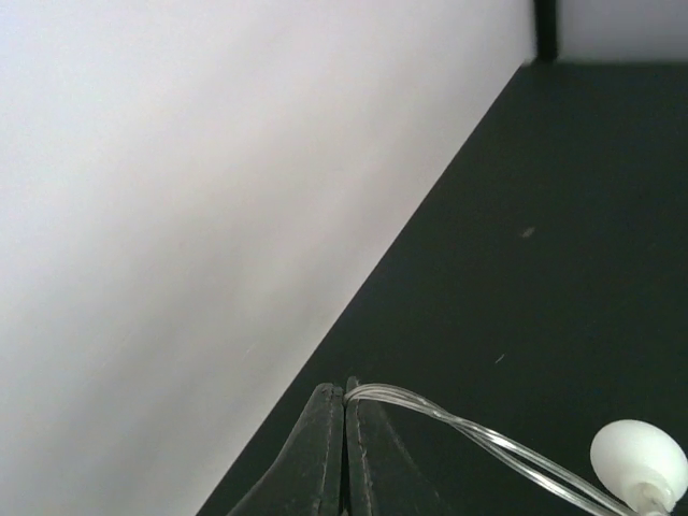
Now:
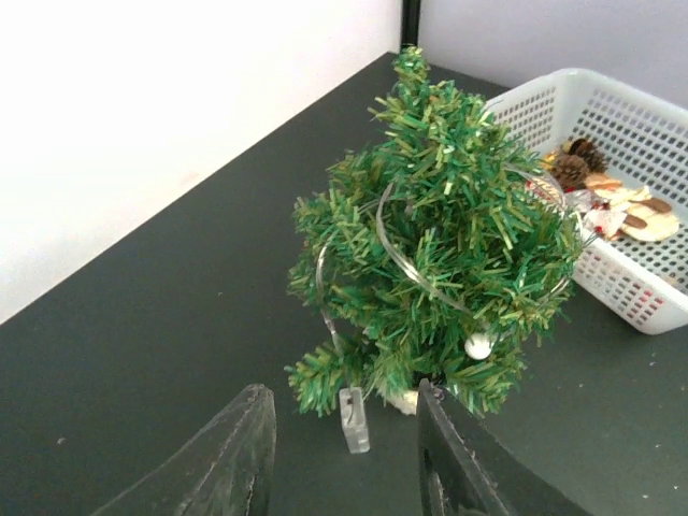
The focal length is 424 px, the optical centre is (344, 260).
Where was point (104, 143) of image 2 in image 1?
[210, 334]
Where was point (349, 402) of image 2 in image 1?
out of view
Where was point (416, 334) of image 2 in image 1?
out of view
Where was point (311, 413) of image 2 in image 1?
out of view
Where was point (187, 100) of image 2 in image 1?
[298, 235]
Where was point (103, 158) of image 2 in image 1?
[213, 351]
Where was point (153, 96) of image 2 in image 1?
[255, 250]
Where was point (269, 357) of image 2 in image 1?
out of view
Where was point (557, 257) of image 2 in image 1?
out of view
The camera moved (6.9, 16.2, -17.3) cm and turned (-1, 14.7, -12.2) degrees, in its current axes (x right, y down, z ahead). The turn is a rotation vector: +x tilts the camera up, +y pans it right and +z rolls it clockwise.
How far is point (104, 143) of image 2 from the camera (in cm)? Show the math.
Match in image 1: (210, 334)
Lens distortion: small
With the camera's turn undone = (210, 334) rotated by (1, -14.7, 12.2) degrees = (64, 289)
Parallax in y = 289 - 143 = 146 px
Pixels from centre = 289 - 260 = 29 px
Depth = (focal length * move down - pixels from centre * move ahead) / parallax = (424 * 16.2 - 29 * (-17.3)) / 146 = (6868.8 - (-501.7)) / 146 = 7370.5 / 146 = 50.5 cm
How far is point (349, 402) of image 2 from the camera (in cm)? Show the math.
Match in image 1: out of view, so can't triangulate
Estimated depth ~ 34.3 cm
